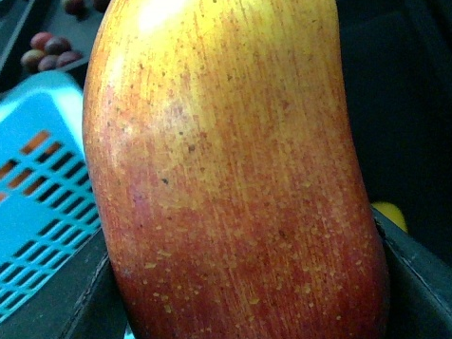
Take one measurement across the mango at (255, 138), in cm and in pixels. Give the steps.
Physical size ≈ 5.0 cm
Edge pixels: (89, 171), (348, 121)
Size in pixels = √((348 - 89)² + (171 - 121)²) = 264 px
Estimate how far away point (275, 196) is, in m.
0.063
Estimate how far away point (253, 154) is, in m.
0.062
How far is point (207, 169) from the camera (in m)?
0.062
